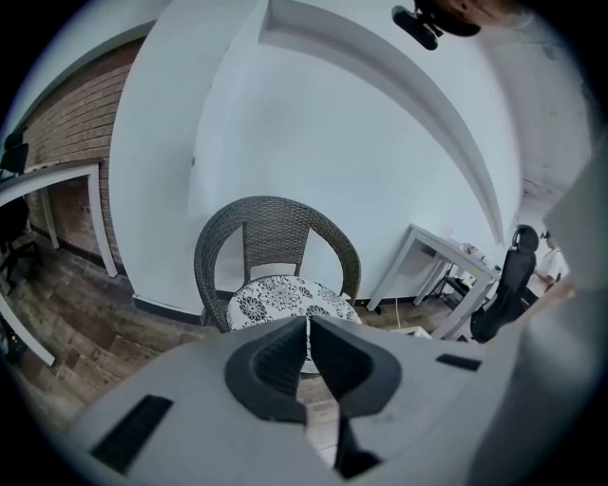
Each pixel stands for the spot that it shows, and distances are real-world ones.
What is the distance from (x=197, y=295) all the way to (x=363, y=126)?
1.072 metres

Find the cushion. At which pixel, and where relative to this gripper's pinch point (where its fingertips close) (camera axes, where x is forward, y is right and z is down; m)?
(276, 299), offset (0.354, -0.104, 0.138)

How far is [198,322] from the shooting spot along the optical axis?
0.579 m

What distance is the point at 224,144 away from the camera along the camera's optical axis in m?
0.457

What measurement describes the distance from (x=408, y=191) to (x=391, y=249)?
387 millimetres

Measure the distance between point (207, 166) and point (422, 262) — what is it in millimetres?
1571

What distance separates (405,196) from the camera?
725mm

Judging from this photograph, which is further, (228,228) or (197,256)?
(228,228)

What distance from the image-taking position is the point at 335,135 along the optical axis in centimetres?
52.4

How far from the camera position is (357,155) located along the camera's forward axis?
57.9 centimetres

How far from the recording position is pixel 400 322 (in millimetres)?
1040

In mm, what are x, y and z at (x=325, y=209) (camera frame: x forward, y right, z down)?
(667, 96, -161)

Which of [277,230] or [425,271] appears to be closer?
[277,230]

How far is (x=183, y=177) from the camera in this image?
33.7 centimetres

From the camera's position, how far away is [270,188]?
57.5cm

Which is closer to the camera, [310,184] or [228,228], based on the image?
[228,228]

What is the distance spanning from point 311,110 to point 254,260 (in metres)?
0.646

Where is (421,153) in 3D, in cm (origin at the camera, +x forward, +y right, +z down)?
(62.0, 67.8, -52.7)
